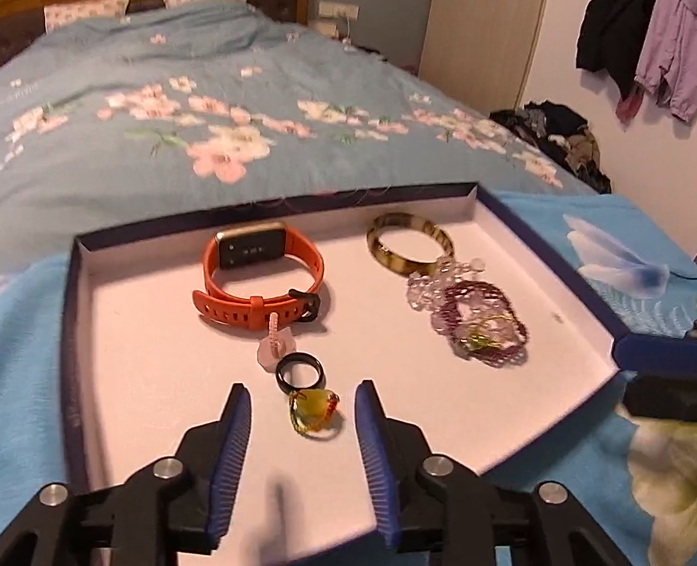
How far is the dark blue tray @ (68,342) from me, looking through this camera?
[A] 9.0 cm [B] 13.4 cm [C] 20.2 cm
=> B
Depth of pixel (188,154) from the viewer?
[A] 41.5 cm [B] 76.9 cm
=> A
If I'm looking through this camera, how far away is the pink charm @ (272,346)?
[A] 17.8 cm [B] 66.2 cm [C] 34.3 cm
=> A
Where along the depth axis is pixel (41,454), counting from the camera?
[A] 5.3 cm [B] 11.5 cm [C] 2.4 cm [D] 25.0 cm
=> B
Of pixel (30,425) and pixel (503,181), which is a longer way from the camera?
[A] pixel (503,181) [B] pixel (30,425)
=> A
how much farther is pixel (426,110) compared to pixel (72,323)
[A] 159.5 cm [B] 72.9 cm [C] 763.3 cm [D] 348.9 cm
=> B
How far away from the viewer does pixel (339,469) sit?
[A] 14.7 cm [B] 27.0 cm
=> A
